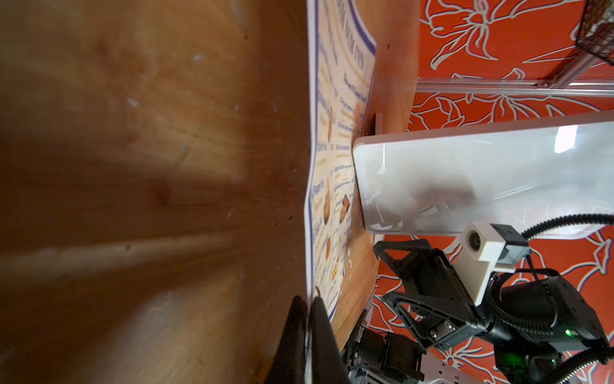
depth to the spot at (513, 138): 18.6 centimetres
depth to the spot at (236, 251): 10.5 centimetres
depth to the spot at (443, 137): 19.9 centimetres
depth to the spot at (268, 329): 14.7 centimetres
depth to the spot at (561, 98): 67.0 centimetres
depth to the spot at (184, 273): 8.1 centimetres
the spot at (199, 188) distance from lens: 8.0 centimetres
